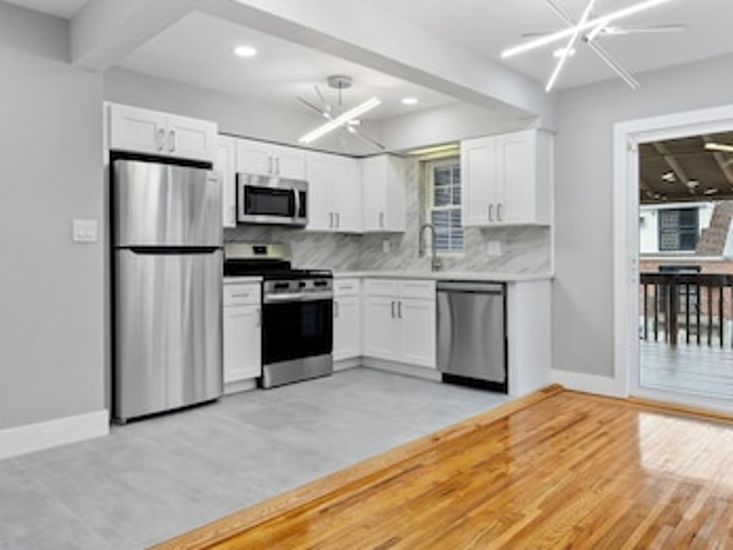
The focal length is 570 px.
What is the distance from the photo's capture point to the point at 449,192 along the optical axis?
5.80m

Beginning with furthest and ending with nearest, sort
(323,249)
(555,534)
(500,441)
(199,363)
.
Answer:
(323,249) → (199,363) → (500,441) → (555,534)

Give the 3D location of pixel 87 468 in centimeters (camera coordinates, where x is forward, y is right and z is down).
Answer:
(293, -142, 98)

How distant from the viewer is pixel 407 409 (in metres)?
4.03

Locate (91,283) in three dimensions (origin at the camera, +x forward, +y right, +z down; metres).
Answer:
(3.43, -1.67, 0.05)

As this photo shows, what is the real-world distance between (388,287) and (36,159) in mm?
3005

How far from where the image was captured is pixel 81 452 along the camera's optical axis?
3180 mm

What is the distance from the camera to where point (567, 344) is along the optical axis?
15.7ft

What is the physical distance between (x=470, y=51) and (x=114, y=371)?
3146 millimetres

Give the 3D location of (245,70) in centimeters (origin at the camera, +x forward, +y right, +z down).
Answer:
(414, -90, -152)

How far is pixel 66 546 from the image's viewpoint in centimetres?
218

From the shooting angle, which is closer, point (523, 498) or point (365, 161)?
point (523, 498)

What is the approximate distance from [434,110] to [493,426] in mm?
2961

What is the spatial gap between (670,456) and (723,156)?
2.24 metres

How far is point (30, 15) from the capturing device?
10.2ft

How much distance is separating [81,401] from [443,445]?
2.14 meters

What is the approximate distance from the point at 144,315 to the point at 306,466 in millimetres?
1565

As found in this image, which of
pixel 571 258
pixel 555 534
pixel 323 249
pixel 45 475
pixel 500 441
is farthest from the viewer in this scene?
pixel 323 249

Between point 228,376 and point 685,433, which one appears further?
point 228,376

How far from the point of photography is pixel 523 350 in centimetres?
451

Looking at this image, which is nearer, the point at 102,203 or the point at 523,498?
the point at 523,498

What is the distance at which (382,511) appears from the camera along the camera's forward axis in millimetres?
2494

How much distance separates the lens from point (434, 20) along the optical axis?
10.8 feet
